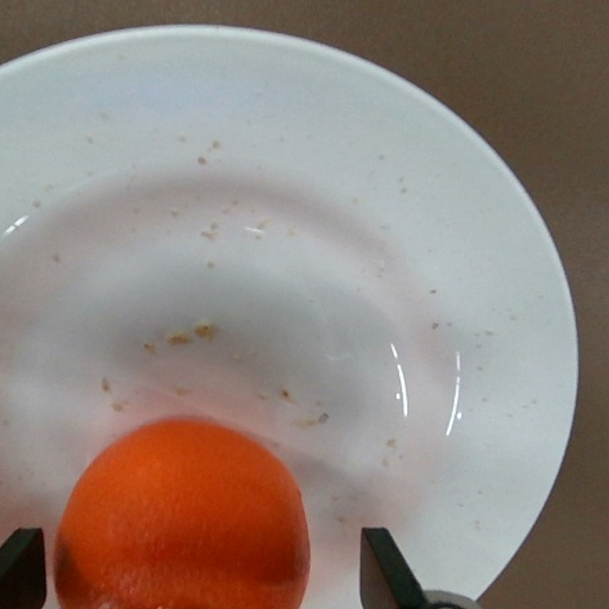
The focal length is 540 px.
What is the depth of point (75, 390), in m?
0.17
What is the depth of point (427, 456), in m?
0.19
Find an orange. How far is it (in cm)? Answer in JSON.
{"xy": [182, 540], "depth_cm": 13.2}
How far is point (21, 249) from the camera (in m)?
0.15
